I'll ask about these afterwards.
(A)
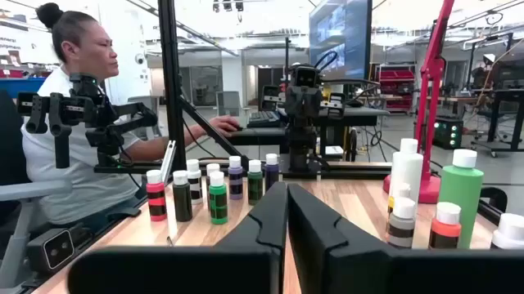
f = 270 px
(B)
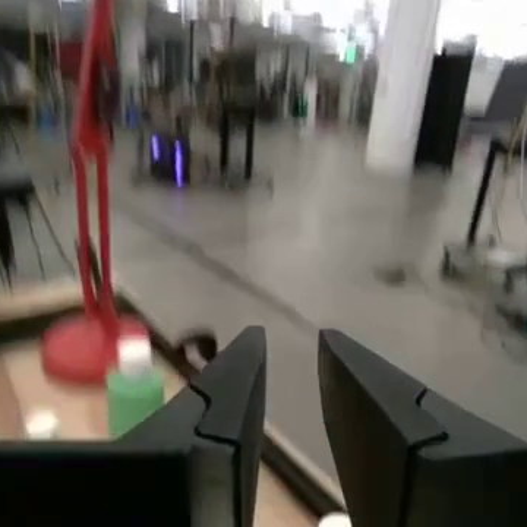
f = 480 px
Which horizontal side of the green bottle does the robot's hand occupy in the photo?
Right
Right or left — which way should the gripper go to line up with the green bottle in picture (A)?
Right
